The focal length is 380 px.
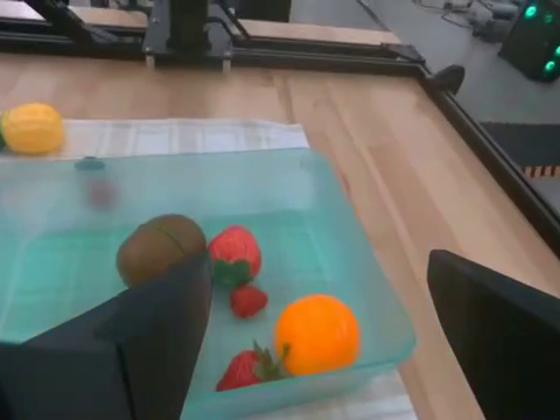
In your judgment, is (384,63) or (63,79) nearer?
(63,79)

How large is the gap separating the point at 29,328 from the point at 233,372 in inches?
5.68

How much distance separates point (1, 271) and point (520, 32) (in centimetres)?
379.3

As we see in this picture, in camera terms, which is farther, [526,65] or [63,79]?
[526,65]

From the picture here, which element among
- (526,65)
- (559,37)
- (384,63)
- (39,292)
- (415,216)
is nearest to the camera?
(39,292)

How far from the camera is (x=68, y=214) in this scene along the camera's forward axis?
0.314 meters

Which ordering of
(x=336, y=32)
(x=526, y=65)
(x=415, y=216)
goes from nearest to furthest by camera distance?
(x=415, y=216), (x=336, y=32), (x=526, y=65)

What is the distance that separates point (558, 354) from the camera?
2.42 inches

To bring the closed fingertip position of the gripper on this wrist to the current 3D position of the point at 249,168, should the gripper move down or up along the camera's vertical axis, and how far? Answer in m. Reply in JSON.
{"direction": "up", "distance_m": 0.054}

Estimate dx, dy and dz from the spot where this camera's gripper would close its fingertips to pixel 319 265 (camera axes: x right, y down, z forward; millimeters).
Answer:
(24, 29, 216)

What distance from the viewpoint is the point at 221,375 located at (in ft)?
0.823

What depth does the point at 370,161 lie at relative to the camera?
0.448 metres

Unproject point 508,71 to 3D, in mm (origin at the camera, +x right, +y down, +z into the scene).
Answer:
(1828, -1108, 3022)

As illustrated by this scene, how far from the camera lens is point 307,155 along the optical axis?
326 mm

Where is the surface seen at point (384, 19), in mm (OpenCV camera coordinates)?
(967, -1767, 3493)

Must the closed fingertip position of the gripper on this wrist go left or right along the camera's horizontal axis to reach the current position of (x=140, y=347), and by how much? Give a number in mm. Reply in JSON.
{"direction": "left", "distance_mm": 35}

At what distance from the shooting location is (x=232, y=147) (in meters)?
0.425

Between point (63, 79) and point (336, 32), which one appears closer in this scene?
point (63, 79)

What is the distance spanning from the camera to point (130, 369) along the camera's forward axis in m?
0.064

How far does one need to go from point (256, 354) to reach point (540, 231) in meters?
0.335

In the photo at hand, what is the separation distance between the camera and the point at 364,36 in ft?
2.266

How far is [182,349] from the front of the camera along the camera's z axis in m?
0.088

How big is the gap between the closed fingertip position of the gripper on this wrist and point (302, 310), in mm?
140

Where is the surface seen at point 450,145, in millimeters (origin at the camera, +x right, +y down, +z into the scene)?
(225, -85, 497)

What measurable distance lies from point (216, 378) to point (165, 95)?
367 millimetres

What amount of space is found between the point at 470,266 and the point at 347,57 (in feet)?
1.909
